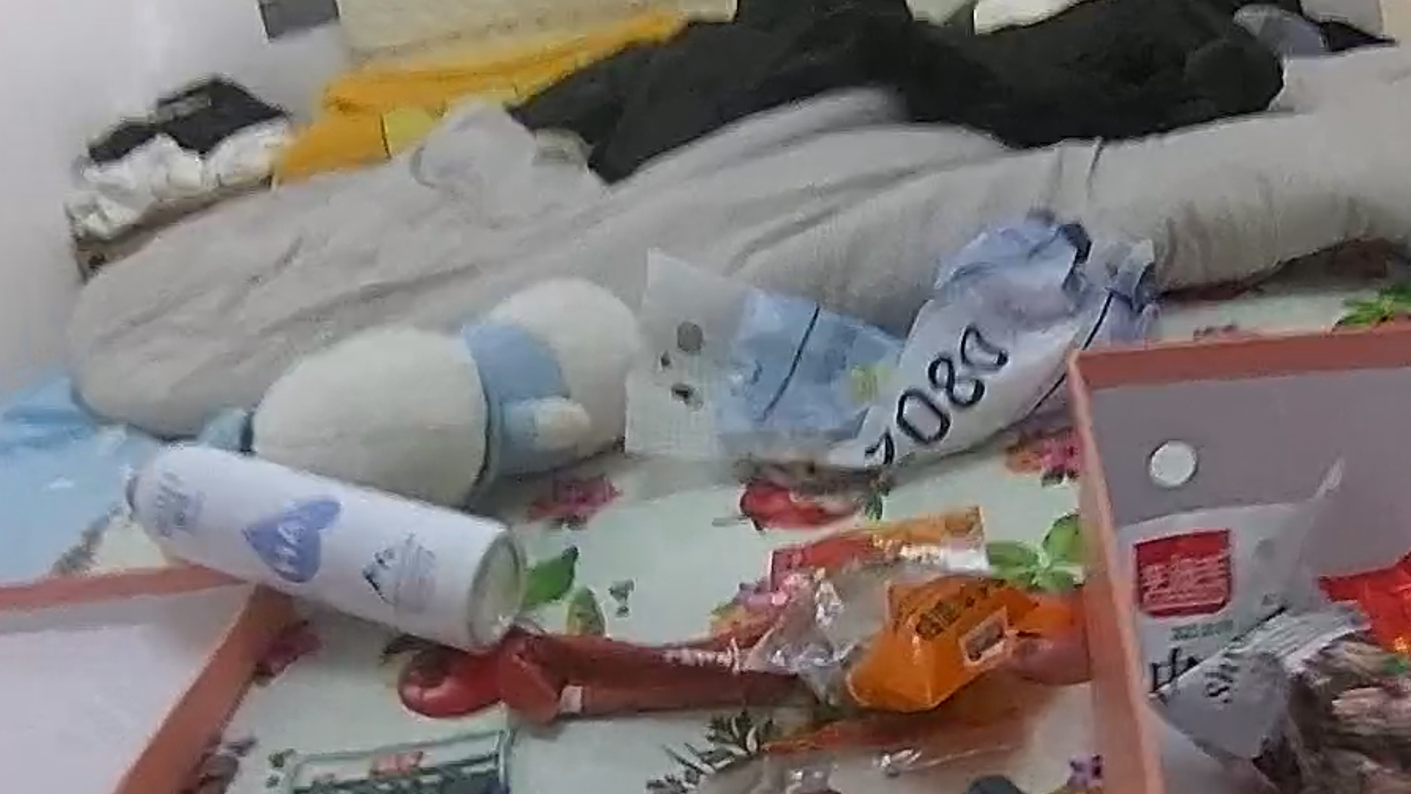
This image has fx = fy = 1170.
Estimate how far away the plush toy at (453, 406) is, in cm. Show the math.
Physical size ≈ 20.7 cm
Edge pixels: (265, 457), (634, 358)
Size in the image = √((634 − 265)² + (457 − 358)²) = 382 px
Depth = focal length × physical size ÷ size in the image = 1170 × 20.7 ÷ 382 = 63.4 cm
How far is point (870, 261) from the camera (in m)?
0.71
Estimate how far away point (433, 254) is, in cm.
97.7
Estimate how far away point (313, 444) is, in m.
0.57
